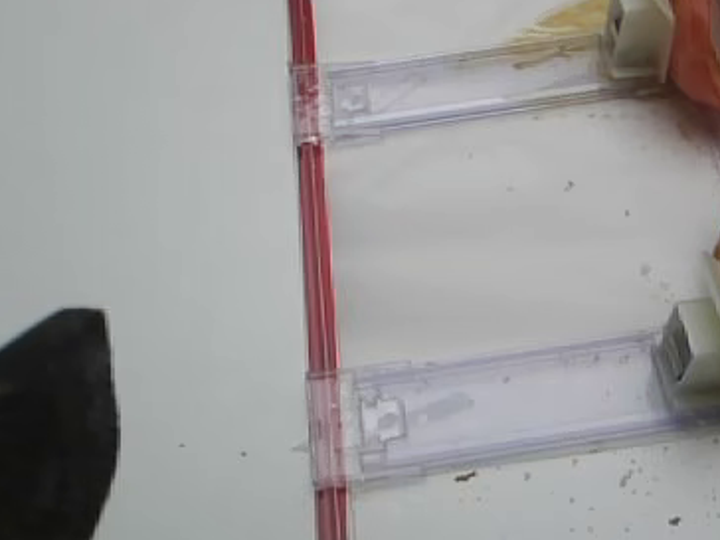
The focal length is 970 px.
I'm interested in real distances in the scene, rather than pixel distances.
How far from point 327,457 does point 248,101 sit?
0.157 m

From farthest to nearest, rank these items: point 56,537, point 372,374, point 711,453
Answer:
1. point 372,374
2. point 711,453
3. point 56,537

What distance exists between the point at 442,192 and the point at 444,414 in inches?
3.47

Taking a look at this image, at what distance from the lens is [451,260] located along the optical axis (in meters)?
0.366

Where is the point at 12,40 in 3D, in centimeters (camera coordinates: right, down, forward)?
(-15.7, -10.4, 44.4)

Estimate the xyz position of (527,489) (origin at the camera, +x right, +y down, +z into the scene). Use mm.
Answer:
(55, 71, 326)

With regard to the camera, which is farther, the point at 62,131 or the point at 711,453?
the point at 62,131

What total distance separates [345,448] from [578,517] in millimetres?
80

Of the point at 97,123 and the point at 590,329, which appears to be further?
the point at 97,123

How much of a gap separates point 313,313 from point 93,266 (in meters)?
0.090

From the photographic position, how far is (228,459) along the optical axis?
1.132 ft

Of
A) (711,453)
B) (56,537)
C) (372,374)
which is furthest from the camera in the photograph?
(372,374)

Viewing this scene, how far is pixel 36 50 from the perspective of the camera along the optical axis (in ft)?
1.443

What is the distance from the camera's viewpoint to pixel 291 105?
0.408m

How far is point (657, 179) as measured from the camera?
0.369 meters

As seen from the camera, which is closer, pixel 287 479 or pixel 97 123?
pixel 287 479

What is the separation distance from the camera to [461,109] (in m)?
0.396

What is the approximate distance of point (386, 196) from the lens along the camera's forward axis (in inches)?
15.04

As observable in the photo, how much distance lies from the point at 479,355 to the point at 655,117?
0.407 ft

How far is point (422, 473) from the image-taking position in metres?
0.333

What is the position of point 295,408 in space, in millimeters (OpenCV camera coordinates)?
(-22, 48, 349)

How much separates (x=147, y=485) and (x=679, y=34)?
0.805 feet

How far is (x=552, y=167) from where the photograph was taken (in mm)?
378
